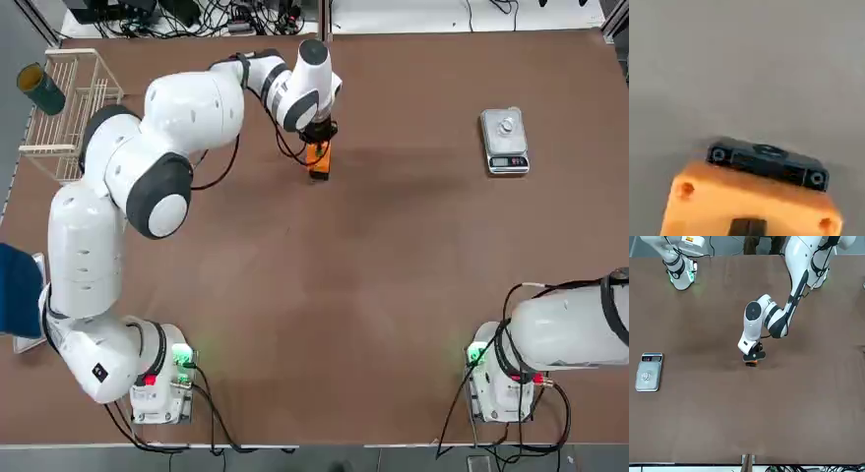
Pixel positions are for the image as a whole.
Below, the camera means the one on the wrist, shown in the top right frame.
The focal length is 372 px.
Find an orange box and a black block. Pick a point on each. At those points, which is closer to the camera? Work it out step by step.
Orange box: pixel (740, 196), depth ≈ 16.4 cm
Black block: pixel (768, 163), depth ≈ 20.6 cm
Comparison: 16.4 < 20.6
Answer: orange box
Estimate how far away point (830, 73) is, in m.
0.235
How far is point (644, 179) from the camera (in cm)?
23.8
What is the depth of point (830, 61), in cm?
23.4
